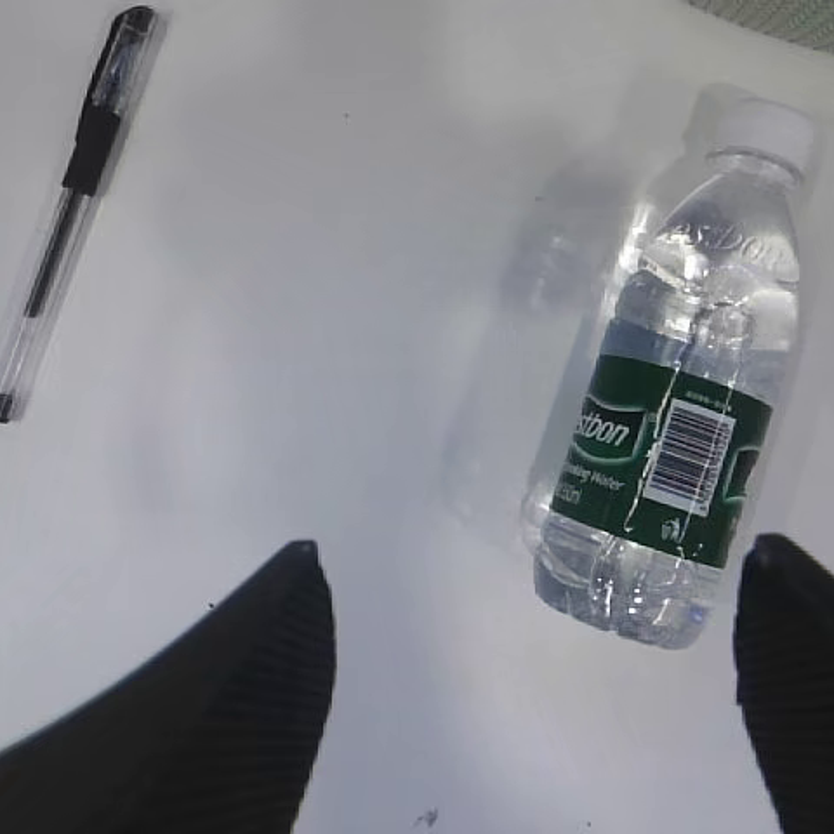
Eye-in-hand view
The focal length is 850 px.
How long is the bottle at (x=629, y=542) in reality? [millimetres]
around 176 millimetres
